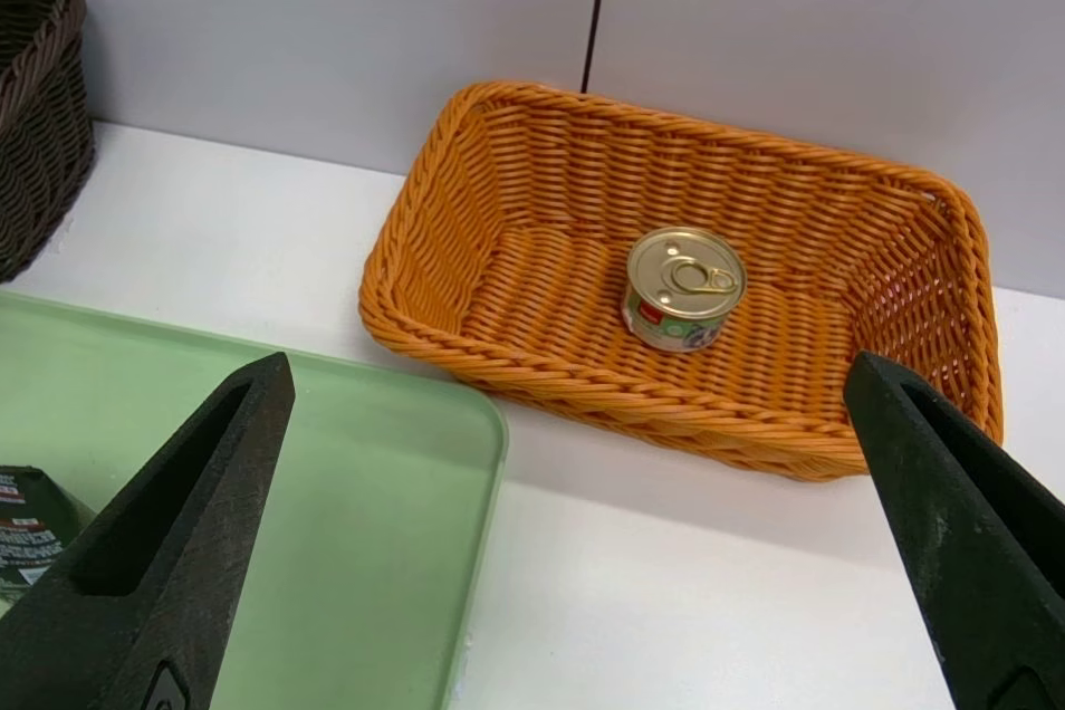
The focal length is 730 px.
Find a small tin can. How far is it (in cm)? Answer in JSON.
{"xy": [683, 264], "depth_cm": 40.9}
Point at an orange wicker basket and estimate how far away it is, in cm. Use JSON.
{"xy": [555, 171], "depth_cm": 44.5}
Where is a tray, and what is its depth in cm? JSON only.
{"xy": [24, 381], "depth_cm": 40.0}
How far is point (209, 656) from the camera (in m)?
0.083
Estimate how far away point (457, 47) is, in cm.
41.8
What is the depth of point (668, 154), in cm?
42.2
